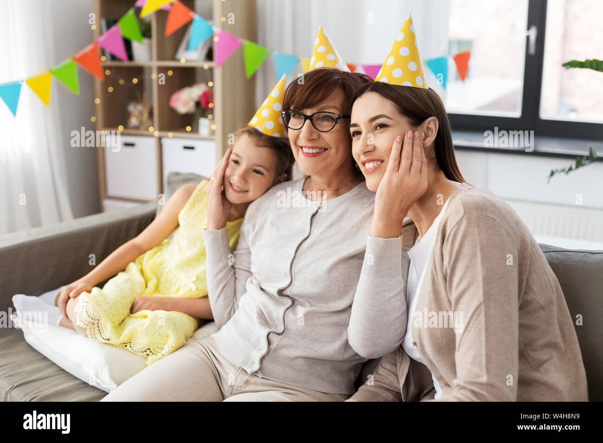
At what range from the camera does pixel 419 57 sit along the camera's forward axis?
122 centimetres

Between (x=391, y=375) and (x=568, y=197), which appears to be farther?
(x=568, y=197)

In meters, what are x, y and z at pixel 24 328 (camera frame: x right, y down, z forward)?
(-0.81, 0.32, 1.66)

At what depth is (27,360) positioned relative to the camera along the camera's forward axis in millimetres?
1571

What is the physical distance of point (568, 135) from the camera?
9.89 feet

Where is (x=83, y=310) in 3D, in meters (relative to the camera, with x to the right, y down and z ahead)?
(-0.59, 0.24, 1.54)

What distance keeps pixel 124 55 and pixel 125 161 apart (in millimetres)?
703

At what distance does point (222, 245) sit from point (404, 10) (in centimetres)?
207

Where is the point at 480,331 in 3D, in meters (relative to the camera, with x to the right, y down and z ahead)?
(0.29, 0.18, 0.91)

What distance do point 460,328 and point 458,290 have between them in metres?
0.06

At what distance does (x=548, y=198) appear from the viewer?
112 inches

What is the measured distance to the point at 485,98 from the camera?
328 cm

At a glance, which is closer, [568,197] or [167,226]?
[167,226]

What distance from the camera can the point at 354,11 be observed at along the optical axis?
3211 mm

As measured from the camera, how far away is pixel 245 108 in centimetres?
347

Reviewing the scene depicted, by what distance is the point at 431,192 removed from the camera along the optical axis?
1166mm

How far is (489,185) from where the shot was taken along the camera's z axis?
3.02m

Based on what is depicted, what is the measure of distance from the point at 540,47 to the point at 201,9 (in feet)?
6.62

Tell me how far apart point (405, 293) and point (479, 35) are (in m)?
2.41

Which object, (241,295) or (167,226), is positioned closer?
(241,295)

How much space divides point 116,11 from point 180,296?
256cm
